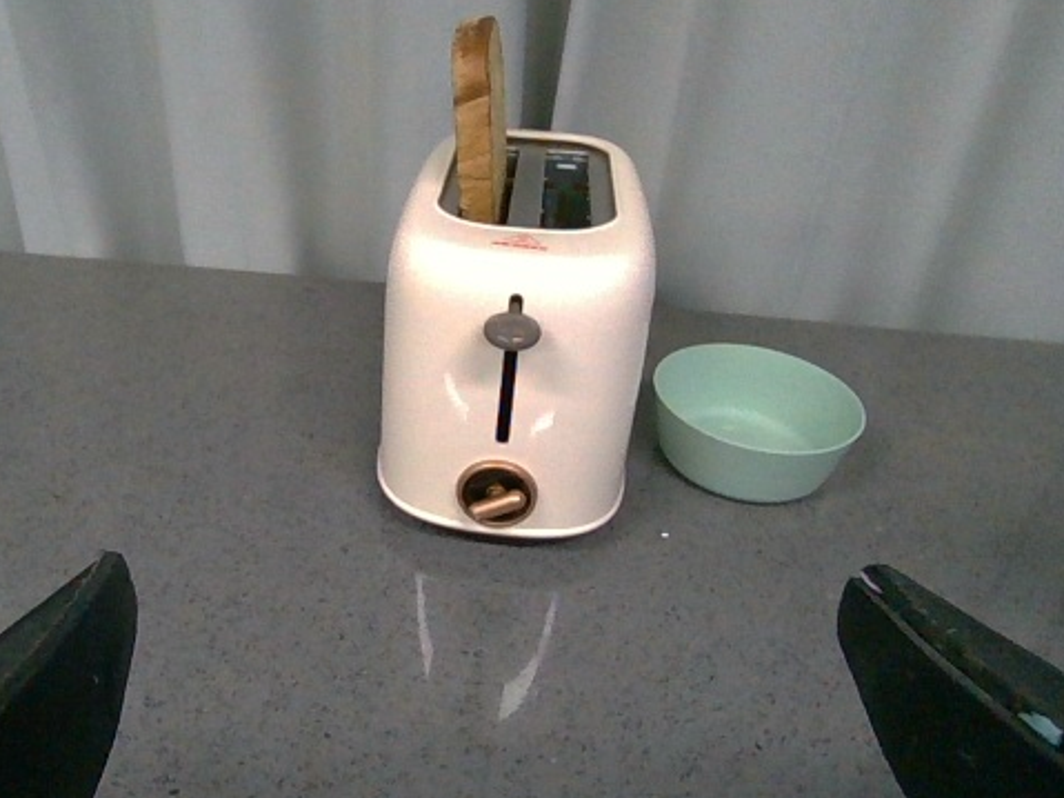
Which one is closer to the lens, the mint-green bowl or the toaster, in this image?
Answer:
the toaster
I'd like to know the width of the toaster. A rough figure will do.
Answer:
about 12 cm
Judging from the image, how far is the mint-green bowl near (760, 423) from the toaster near (518, 318)? A rough figure will do.
Answer:
about 27 cm
